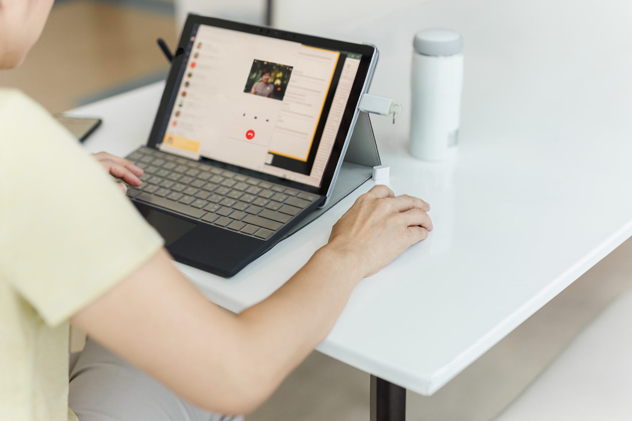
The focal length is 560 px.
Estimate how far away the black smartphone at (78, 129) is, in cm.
113.0
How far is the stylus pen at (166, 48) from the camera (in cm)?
114.6
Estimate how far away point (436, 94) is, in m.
0.938
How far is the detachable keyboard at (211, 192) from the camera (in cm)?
84.6
